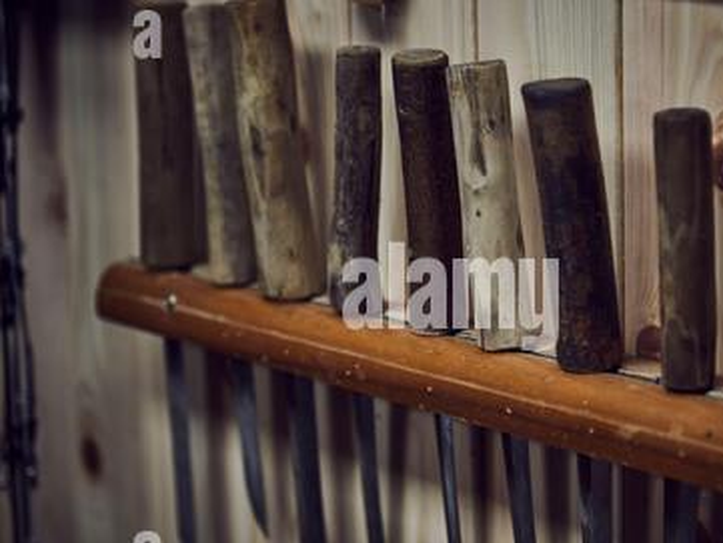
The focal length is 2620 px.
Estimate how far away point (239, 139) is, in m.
1.25
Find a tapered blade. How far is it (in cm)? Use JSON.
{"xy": [309, 485], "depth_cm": 127.1}
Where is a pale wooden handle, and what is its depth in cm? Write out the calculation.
Location: (487, 183)
Opposite edges: (477, 63), (499, 349)
Size in pixels = √((499 − 477)² + (349 − 63)²) = 287 px
Actual size ≈ 12.4 cm
Depth = focal length × actual size ÷ size in pixels = 2620 × 12.4 ÷ 287 = 113.2 cm
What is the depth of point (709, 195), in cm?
107.1
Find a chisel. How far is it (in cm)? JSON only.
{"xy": [433, 223], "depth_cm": 115.9}
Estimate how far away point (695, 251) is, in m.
1.07
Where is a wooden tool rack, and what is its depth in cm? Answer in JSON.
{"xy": [493, 389], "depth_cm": 113.7}
